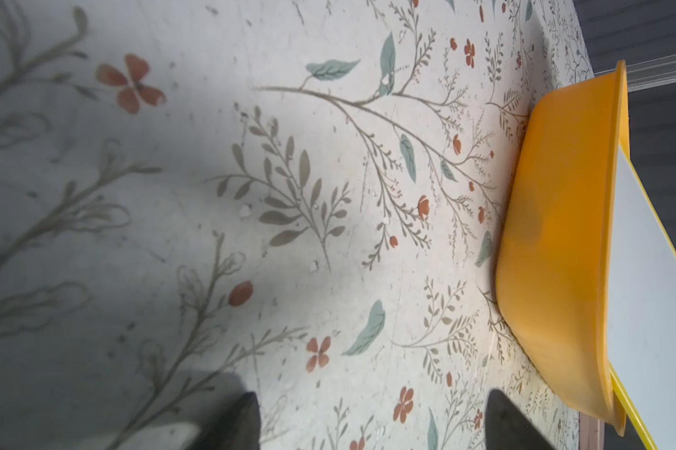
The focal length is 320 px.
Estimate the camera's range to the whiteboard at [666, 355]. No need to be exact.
~283 mm
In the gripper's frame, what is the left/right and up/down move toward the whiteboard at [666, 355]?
264 mm right / 136 mm down
